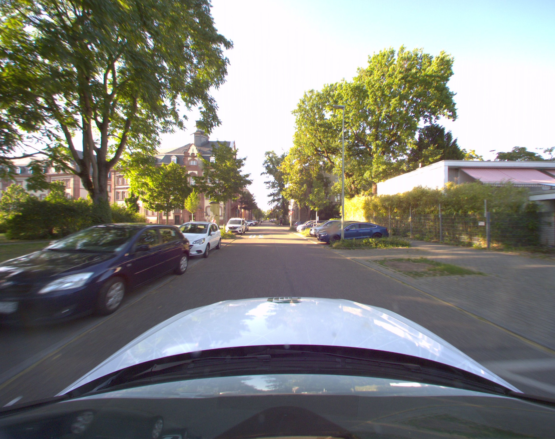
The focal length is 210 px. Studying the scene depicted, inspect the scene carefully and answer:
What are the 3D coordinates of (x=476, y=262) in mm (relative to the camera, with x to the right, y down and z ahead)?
(6632, 1495, 7044)

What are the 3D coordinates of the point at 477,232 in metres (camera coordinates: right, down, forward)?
(9.75, 0.69, 10.33)

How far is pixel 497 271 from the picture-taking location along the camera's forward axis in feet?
19.4

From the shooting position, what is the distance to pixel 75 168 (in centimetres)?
1470

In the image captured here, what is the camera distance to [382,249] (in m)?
10.4

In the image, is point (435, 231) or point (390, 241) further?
point (435, 231)

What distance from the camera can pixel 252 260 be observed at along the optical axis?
808 cm

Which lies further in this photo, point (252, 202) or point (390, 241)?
point (252, 202)

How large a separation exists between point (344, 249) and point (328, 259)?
2.83 metres

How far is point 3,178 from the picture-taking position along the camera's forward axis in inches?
519

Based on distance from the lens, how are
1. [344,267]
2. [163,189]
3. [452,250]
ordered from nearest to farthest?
1. [344,267]
2. [452,250]
3. [163,189]

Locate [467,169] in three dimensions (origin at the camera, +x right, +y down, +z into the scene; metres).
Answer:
(15.18, -3.96, 16.98)

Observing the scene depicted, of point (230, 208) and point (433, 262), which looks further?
point (230, 208)

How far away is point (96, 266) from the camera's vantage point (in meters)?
3.32

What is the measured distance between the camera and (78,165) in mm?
15118

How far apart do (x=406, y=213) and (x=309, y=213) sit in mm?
36331

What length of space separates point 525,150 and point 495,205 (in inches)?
1359

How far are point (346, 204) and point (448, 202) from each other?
45.7 feet

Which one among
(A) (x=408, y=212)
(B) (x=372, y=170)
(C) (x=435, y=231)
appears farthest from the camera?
(B) (x=372, y=170)

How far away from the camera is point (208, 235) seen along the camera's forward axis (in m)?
9.26

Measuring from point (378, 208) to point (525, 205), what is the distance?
9603mm

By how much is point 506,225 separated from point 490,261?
4.39 meters

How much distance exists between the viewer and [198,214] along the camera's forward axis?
52869 mm
